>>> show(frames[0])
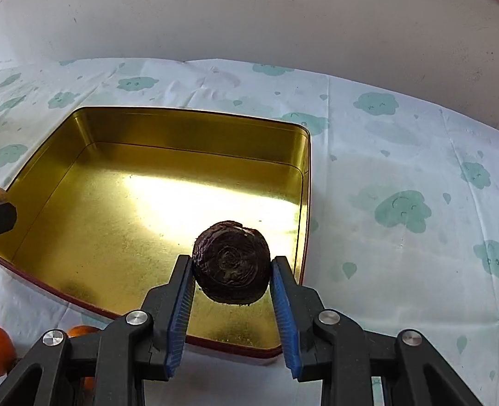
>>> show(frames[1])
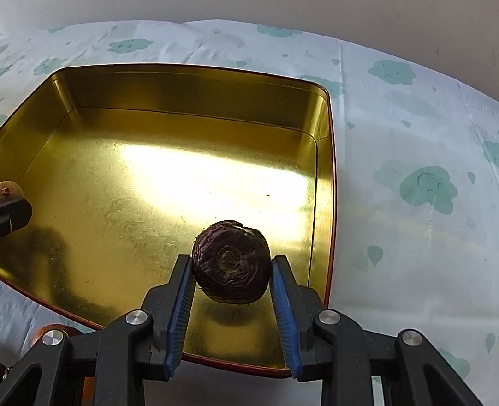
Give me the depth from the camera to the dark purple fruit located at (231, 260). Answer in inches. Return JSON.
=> {"estimate_in": 4.4}
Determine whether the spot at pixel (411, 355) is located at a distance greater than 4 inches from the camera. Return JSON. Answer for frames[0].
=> {"estimate": false}
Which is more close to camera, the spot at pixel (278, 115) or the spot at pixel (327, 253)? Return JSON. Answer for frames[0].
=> {"estimate": "spot at pixel (327, 253)"}
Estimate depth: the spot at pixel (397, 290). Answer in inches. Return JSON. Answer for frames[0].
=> {"estimate_in": 7.4}
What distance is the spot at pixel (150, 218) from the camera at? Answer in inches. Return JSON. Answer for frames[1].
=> {"estimate_in": 6.9}
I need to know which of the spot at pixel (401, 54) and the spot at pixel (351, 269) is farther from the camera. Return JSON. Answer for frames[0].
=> {"estimate": "spot at pixel (401, 54)"}
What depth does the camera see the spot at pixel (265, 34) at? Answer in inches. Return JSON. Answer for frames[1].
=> {"estimate_in": 12.5}
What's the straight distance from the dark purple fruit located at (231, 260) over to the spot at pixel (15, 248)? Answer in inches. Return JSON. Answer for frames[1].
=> {"estimate_in": 6.5}
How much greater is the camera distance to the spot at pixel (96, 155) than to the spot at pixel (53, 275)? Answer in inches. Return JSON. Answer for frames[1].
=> {"estimate_in": 2.2}
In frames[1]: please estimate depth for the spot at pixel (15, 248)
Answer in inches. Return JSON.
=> {"estimate_in": 5.9}
